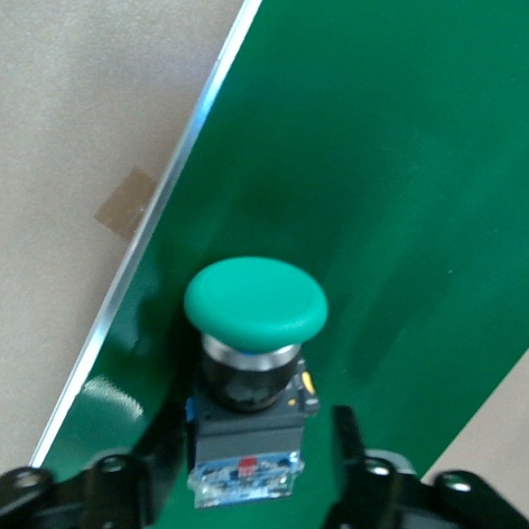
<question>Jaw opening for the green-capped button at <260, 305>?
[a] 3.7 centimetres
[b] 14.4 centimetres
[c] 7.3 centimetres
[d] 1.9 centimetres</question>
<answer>[a]</answer>
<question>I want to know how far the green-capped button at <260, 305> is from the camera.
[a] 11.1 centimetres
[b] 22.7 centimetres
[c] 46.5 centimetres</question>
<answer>[a]</answer>
